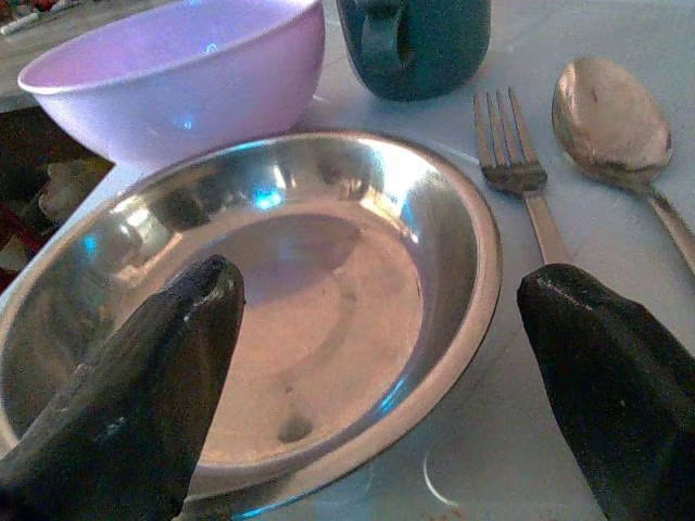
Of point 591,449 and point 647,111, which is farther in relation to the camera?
point 647,111

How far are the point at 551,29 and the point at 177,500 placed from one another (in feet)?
1.055

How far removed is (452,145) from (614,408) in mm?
159

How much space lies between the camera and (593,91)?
0.184 metres

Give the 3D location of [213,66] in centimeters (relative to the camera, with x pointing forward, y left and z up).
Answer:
(16.9, 5.2, 7.3)

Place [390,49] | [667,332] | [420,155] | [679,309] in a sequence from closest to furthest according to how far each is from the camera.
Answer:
[667,332]
[679,309]
[420,155]
[390,49]

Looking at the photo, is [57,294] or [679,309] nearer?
[679,309]

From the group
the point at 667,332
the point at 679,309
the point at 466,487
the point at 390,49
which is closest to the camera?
the point at 667,332

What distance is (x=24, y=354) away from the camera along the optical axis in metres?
0.138

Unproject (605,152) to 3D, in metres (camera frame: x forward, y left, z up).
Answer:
(0.163, -0.097, 0.039)

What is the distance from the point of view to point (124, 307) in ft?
0.575

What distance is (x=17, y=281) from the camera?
177 millimetres

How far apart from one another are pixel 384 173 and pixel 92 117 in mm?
122

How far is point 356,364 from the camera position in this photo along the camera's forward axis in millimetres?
136

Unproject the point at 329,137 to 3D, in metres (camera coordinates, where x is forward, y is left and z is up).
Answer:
(0.177, 0.007, 0.048)

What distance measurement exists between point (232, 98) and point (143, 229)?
6.8 cm

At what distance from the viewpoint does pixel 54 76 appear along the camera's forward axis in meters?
0.210

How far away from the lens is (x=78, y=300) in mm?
165

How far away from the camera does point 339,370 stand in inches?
5.37

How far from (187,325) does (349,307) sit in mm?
88

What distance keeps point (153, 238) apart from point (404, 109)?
0.150 meters

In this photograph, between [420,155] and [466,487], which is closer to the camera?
[466,487]

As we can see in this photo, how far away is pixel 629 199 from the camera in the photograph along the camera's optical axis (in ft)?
0.514
